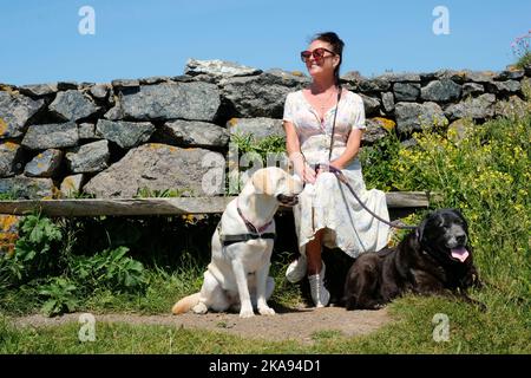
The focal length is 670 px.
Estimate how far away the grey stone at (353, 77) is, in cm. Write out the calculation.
Edges: (340, 77), (364, 76)
Actual size ≈ 29.2 cm
Size in pixels = √((364 − 340)² + (77 − 76)²) = 24 px
Distance = focal length × actual size / size in pixels = 670 × 29.2 / 24 = 815.2 cm
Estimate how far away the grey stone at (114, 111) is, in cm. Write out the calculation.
Edges: (103, 115), (123, 115)
Actual size ≈ 23.4 cm
Size in pixels = 123 − 103 = 20 px
Distance = focal length × actual size / size in pixels = 670 × 23.4 / 20 = 783.9 cm
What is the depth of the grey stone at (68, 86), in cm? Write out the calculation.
Edges: (56, 86), (78, 85)
Actual size ≈ 24.8 cm
Size in pixels = √((78 − 56)² + (86 − 85)²) = 22 px
Distance = focal length × actual size / size in pixels = 670 × 24.8 / 22 = 755.3 cm
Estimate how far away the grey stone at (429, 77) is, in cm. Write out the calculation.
Edges: (420, 78), (437, 77)
Actual size ≈ 21.3 cm
Size in pixels = √((437 − 420)² + (78 − 77)²) = 17 px
Distance = focal length × actual size / size in pixels = 670 × 21.3 / 17 = 839.5 cm
